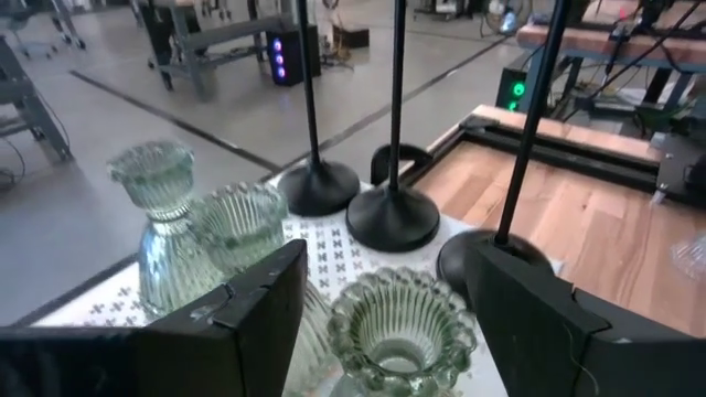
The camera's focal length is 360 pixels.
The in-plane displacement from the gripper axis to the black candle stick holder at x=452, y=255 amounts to 5.3 centimetres right and 5.6 centimetres down.
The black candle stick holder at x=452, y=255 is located 13.4 centimetres from the end effector's fingertips.
